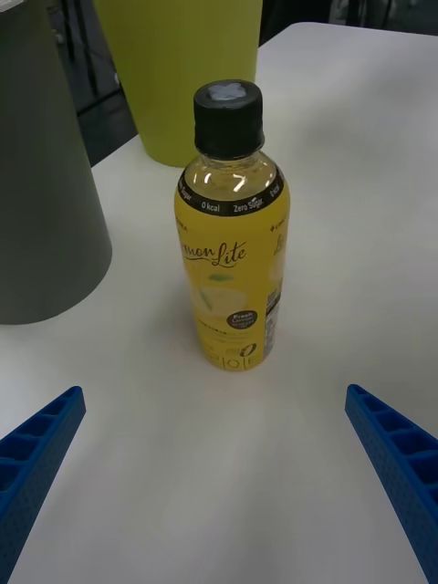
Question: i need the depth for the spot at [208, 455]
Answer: Its depth is about 25.6 centimetres.

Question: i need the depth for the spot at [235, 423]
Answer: Its depth is about 26.8 centimetres.

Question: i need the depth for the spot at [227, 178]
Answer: Its depth is about 16.6 centimetres.

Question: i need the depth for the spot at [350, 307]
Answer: Its depth is about 32.6 centimetres.

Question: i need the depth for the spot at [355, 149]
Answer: Its depth is about 48.6 centimetres.

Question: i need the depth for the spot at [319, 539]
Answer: Its depth is about 22.1 centimetres.

